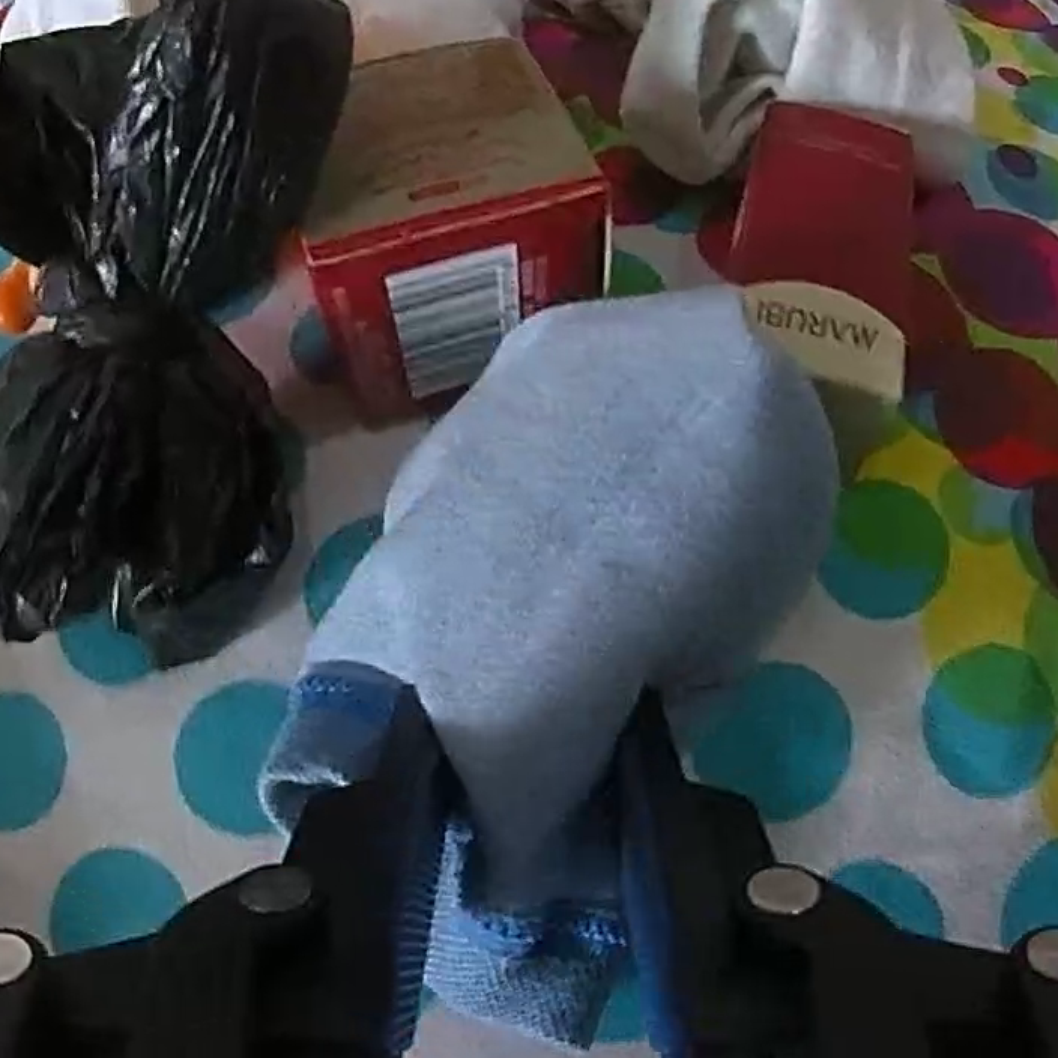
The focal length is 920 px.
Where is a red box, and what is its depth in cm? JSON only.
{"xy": [462, 199], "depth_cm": 12.5}
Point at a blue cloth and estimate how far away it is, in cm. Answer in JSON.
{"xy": [619, 510], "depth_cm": 10.7}
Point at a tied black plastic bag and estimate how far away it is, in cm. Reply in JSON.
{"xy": [136, 158], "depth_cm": 10.6}
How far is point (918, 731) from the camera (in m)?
0.129
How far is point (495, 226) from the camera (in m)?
0.126
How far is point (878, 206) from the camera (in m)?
0.143
